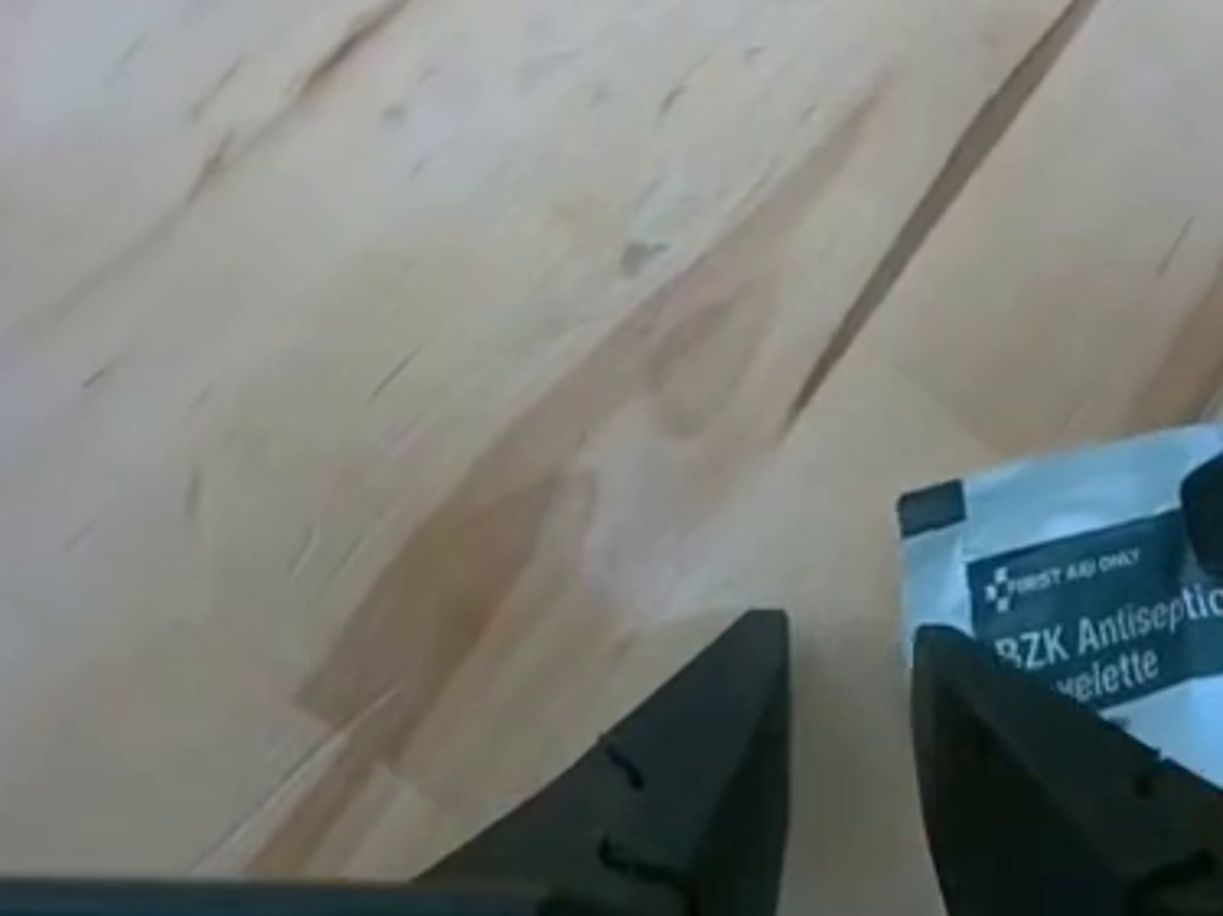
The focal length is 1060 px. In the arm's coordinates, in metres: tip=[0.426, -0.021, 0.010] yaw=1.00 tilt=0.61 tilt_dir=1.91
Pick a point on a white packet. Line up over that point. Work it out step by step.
White packet: at (1051, 568)
Where the gripper would land: (833, 664)
Gap right in the image ~ 0.027 m
Gap up in the image ~ 0.010 m
Image right, in the arm's axes = (cos(yaw), sin(yaw)) = (cos(1.00), sin(1.00)) = (0.540, 0.841)
Image up, in the arm's axes = (-sin(yaw), cos(yaw)) = (-0.841, 0.540)
Move = gap right * image right + gap up * image up = 0.027 * (0.540, 0.841) + 0.010 * (-0.841, 0.540) = (0.006, 0.028) m
Goal = tip + move = (0.426, -0.021) + (0.006, 0.028) = (0.432, 0.007) m
Length of the move = sqrt(0.006**2 + 0.028**2) = 0.029 m
Already lined up (within 0.02 m)? 0.029 >= 0.02, so no
